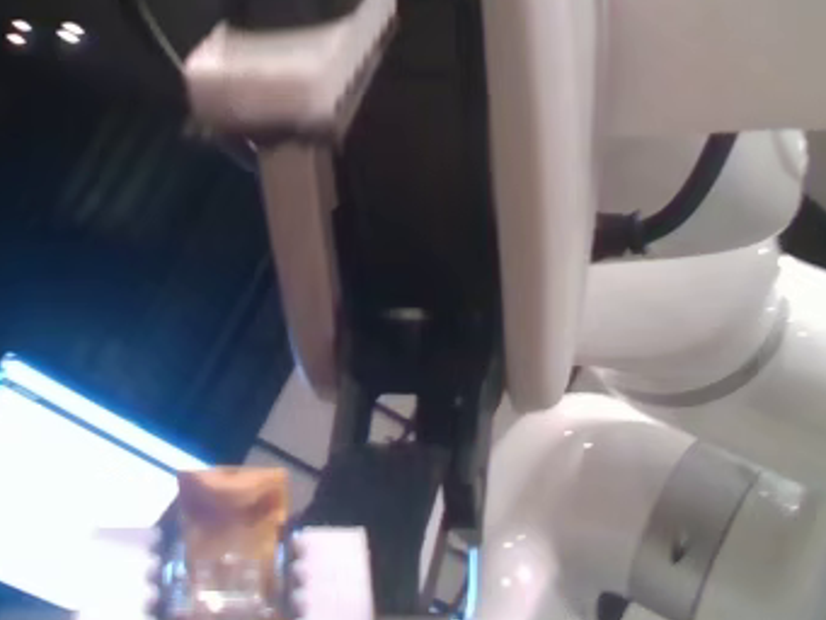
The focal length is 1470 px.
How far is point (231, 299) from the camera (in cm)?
334.6
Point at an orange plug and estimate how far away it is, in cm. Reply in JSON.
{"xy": [219, 580], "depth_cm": 12.7}
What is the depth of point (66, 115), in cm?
319.1
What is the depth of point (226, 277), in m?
3.341
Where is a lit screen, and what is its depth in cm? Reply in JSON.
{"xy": [52, 490], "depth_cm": 220.4}
